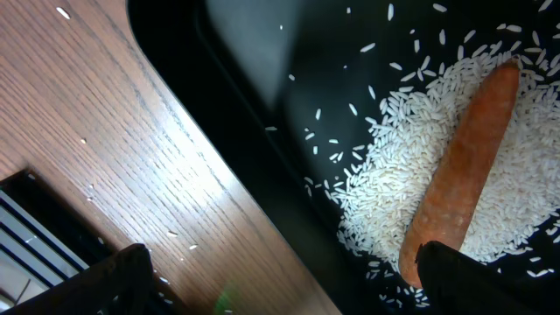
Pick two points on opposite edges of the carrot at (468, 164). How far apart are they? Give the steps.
Physical size ≈ 12.9 cm
Edges: (412, 284), (516, 64)
Size in the image = √((516 - 412)² + (284 - 64)²) = 243 px
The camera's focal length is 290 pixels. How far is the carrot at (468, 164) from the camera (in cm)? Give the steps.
Depth = focal length × physical size / size in the image = 290 × 12.9 / 243 = 15.4 cm
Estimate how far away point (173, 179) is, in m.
0.189
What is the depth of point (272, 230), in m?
0.198
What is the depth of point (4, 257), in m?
0.215
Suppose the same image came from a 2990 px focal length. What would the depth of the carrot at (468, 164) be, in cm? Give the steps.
Depth = focal length × physical size / size in the image = 2990 × 12.9 / 243 = 158.7 cm
